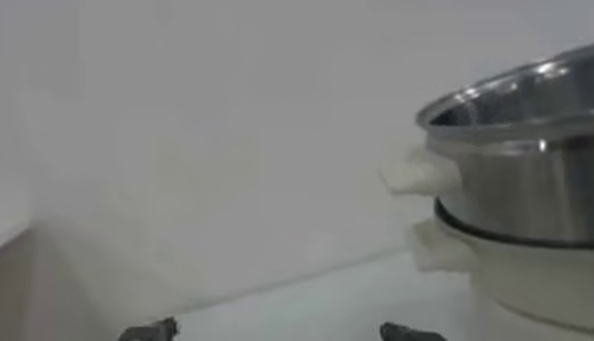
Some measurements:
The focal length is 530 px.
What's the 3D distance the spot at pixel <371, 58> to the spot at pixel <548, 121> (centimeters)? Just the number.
41.8
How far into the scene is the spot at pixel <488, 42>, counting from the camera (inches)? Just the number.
26.6
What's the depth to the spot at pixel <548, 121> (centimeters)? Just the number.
28.2
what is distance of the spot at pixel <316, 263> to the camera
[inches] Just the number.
28.7
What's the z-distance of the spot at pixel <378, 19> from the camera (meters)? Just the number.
0.674
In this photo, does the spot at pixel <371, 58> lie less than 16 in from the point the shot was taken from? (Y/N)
N
